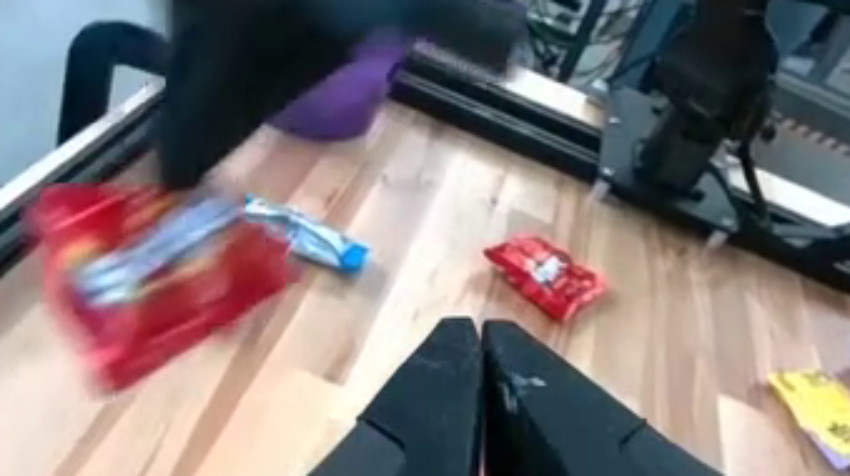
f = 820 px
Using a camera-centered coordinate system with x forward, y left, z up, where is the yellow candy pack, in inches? (21.0, -11.0, -5.1)
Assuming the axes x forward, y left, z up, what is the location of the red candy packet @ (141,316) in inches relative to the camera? (10.1, 3.3, -1.2)
